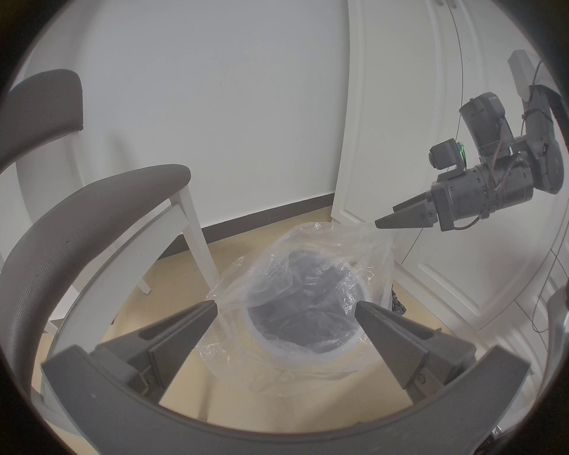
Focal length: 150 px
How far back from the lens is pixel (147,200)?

123 mm

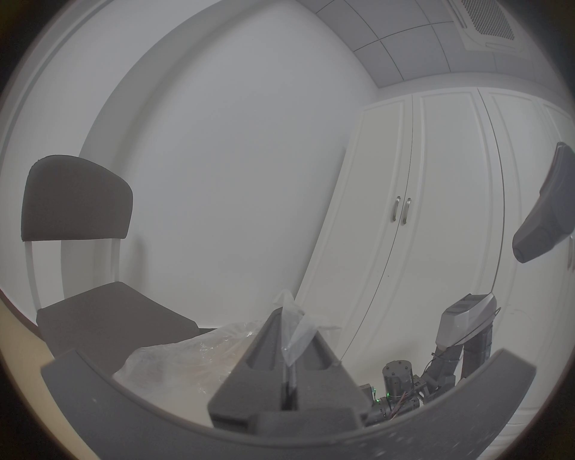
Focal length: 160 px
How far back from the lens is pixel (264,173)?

813 mm

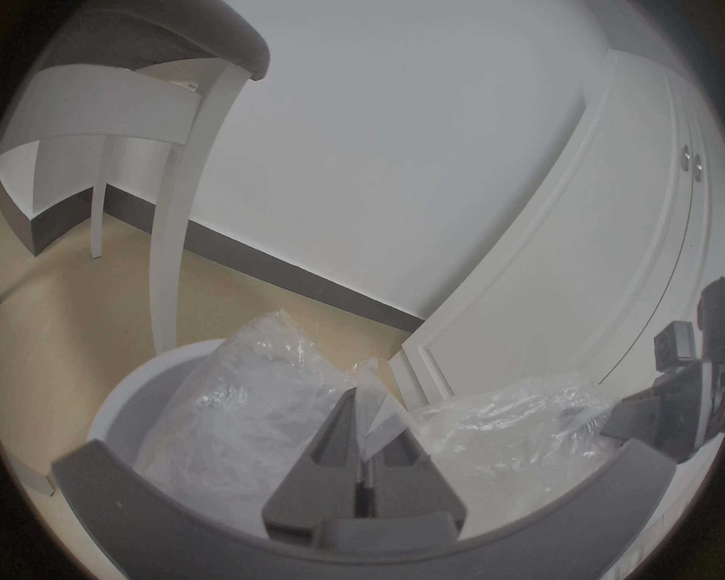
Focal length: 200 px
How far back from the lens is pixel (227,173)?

383 mm

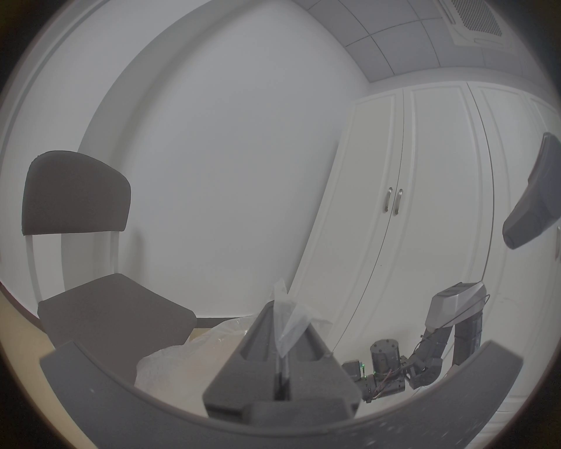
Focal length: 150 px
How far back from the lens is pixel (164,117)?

495 mm

